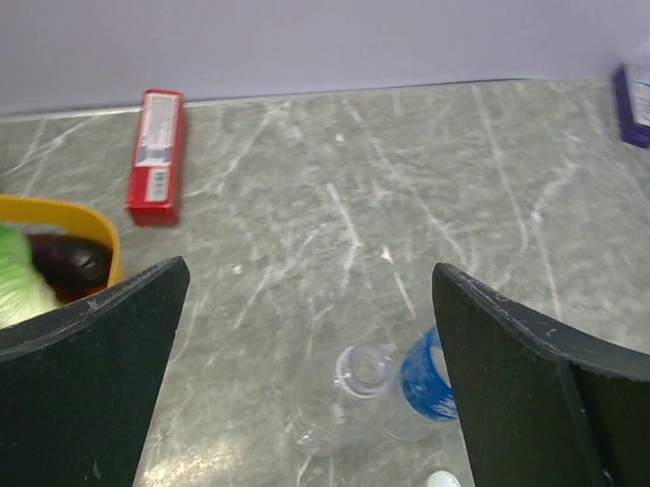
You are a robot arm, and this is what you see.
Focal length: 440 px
<question>Would pulling the red box at pixel <157, 168> to the right bring it closer to the centre of the photo?
[a] yes
[b] no</question>
<answer>a</answer>
<question>To approach the red box at pixel <157, 168>, should a gripper at the image's centre head right or left in the picture?
[a] left
[b] right</question>
<answer>a</answer>
